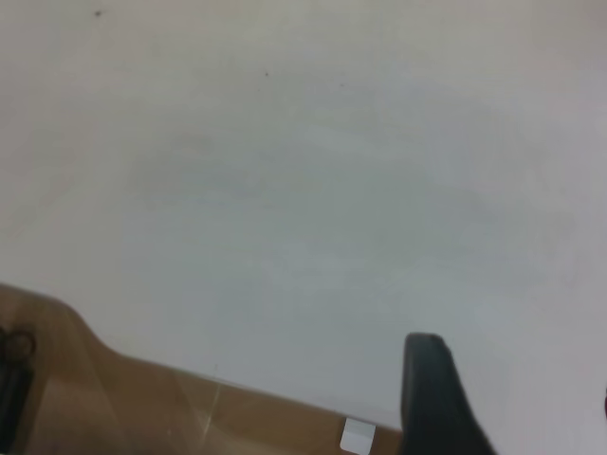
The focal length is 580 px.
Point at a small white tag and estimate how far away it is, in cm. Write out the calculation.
Location: (359, 436)
Edges: (342, 432), (373, 440)
Size in pixels = √((373 - 342)² + (440 - 432)²) = 32 px
True size ≈ 2.1 cm
Distance from the camera = focal length × true size / size in pixels = 580 × 2.1 / 32 = 38.1 cm
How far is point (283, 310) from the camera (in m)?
0.418
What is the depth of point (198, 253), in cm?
43.0
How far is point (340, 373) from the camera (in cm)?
40.3
